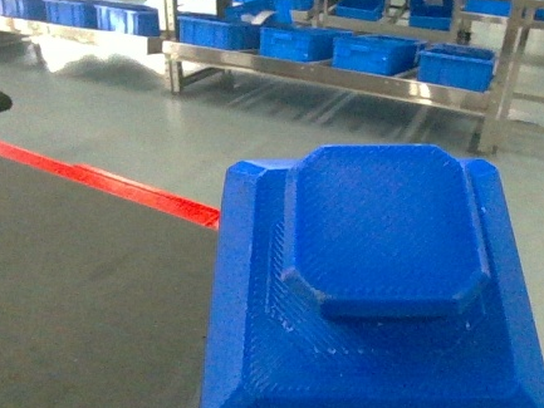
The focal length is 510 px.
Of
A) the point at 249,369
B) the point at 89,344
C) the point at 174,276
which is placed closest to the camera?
the point at 249,369

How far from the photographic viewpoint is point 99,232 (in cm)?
51.4

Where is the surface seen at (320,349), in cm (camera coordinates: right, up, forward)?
(0.6, -1.8, 6.2)

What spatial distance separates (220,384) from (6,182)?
0.621m

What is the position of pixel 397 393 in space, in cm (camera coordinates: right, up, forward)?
(1.5, -2.3, 6.0)

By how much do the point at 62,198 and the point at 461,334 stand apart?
0.570 m

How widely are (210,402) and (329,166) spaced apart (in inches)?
1.39

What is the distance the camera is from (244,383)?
61 mm

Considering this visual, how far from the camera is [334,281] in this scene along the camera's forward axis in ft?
0.196

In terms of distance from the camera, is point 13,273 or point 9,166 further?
point 9,166

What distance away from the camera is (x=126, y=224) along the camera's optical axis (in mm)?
528

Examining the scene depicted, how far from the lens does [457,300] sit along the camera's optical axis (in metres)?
0.057

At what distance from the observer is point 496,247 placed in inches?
2.78

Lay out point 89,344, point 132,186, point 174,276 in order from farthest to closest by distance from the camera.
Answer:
point 132,186 → point 174,276 → point 89,344

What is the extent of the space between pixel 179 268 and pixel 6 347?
0.476 ft

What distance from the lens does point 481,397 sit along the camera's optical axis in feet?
0.193

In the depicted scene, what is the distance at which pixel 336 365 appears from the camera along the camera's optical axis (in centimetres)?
6.1

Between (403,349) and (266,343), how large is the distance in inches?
0.68

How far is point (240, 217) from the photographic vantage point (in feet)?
0.245

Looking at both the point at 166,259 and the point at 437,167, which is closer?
the point at 437,167

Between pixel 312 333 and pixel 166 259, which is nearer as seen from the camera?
pixel 312 333

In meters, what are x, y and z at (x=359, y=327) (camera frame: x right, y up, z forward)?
(0.011, -0.015, 0.063)
